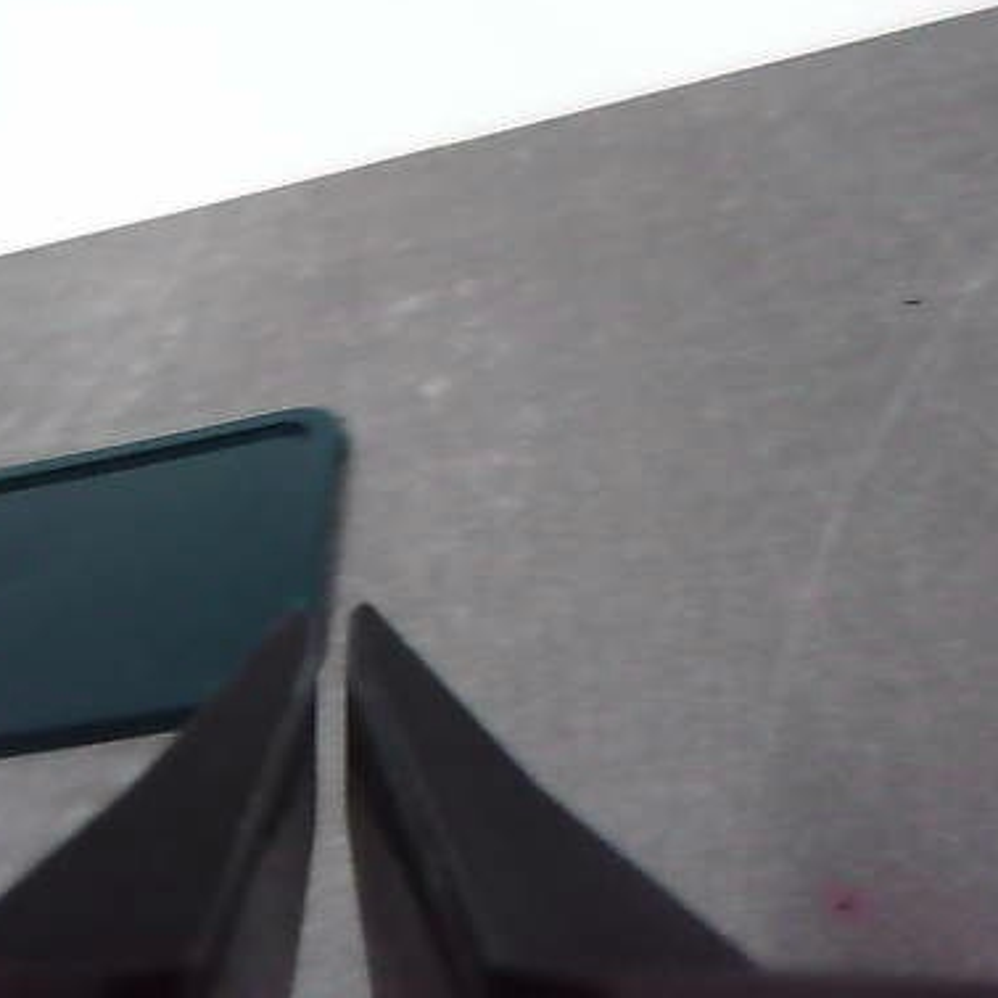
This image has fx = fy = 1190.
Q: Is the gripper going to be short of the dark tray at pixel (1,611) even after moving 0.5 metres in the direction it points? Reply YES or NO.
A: NO
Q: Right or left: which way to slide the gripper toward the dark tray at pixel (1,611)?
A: From the hand's current position, the dark tray at pixel (1,611) is to the left.
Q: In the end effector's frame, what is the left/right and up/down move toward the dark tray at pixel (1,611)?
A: To center the dark tray at pixel (1,611) on the tool axis, the gripper moves 0.122 metres left and 0.179 metres down.
